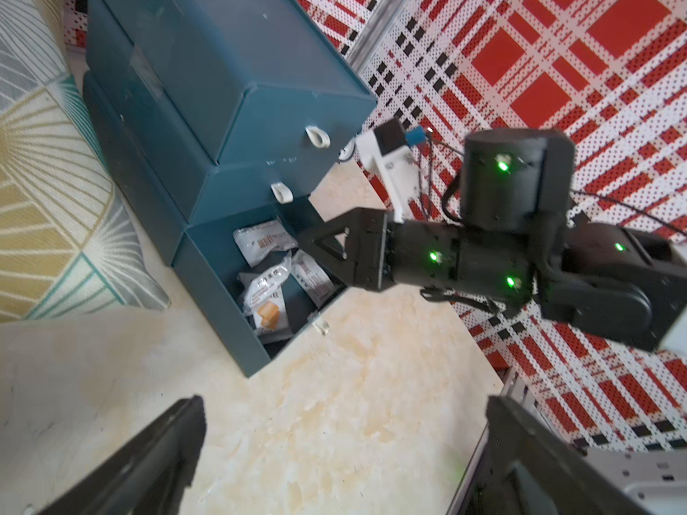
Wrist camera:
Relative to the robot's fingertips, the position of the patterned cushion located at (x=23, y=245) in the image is higher.
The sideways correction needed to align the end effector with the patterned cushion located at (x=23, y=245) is 18.5 cm left.
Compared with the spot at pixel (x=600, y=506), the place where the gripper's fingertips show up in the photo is higher.
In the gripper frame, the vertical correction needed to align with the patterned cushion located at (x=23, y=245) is 0.6 cm up.
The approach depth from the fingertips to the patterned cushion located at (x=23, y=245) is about 9.4 cm.
